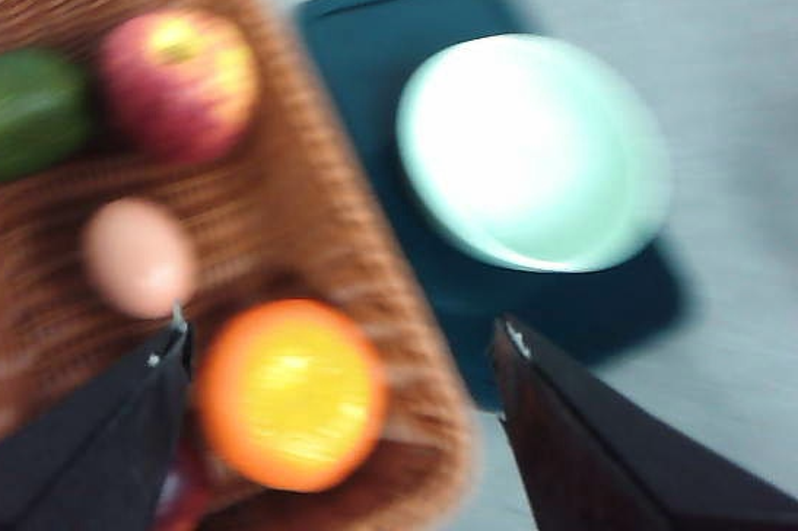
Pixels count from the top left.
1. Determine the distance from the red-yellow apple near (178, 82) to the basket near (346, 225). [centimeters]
It comes to 10.3 cm.
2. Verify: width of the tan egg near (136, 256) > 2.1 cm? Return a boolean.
True
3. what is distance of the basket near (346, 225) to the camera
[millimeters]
Looks like 321 mm.
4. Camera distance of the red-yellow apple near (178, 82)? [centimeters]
Maybe 30.5 cm.
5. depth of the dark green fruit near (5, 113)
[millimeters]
About 301 mm from the camera.
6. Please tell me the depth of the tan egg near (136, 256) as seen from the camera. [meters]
Somewhere near 0.302 m.
